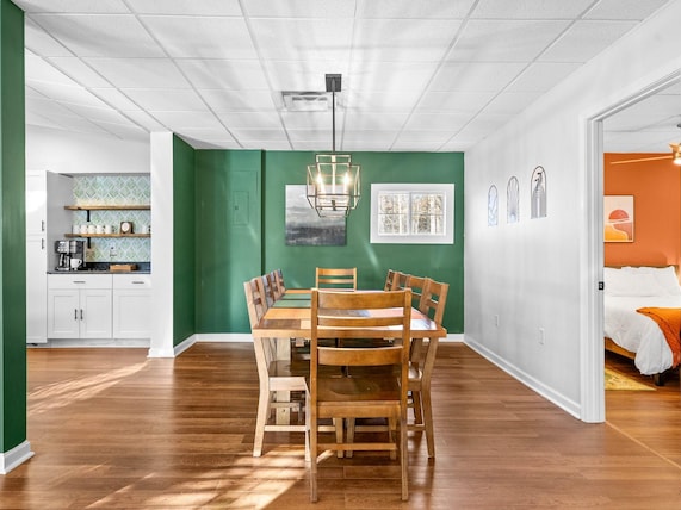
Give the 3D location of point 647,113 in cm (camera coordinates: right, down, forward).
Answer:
(278, -128, 455)

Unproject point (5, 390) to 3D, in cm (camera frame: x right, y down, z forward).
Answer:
(-174, 70, 256)

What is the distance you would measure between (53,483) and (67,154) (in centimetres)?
453

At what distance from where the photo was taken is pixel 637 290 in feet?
19.6

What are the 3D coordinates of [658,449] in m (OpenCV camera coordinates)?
(1.86, 1.14, 2.93)

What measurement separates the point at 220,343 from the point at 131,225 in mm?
1868

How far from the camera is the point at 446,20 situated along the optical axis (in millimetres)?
2770

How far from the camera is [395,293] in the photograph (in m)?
2.23

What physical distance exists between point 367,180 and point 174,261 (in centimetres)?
258

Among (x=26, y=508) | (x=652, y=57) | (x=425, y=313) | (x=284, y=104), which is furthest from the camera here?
(x=284, y=104)

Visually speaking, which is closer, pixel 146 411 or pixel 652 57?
pixel 652 57

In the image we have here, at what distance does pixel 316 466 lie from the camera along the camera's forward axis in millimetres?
2468

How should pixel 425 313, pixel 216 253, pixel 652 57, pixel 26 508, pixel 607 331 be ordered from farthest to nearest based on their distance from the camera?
pixel 216 253 → pixel 607 331 → pixel 425 313 → pixel 652 57 → pixel 26 508

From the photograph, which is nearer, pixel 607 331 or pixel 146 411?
pixel 146 411

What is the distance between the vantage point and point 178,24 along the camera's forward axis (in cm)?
281

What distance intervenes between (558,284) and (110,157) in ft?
16.7

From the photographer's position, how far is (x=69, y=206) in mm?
6065

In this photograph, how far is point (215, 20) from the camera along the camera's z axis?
109 inches

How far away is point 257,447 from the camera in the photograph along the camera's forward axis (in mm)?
2817

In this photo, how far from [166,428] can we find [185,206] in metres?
3.18

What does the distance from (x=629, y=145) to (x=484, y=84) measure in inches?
126

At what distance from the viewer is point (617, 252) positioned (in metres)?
6.50

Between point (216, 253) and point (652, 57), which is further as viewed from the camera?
point (216, 253)
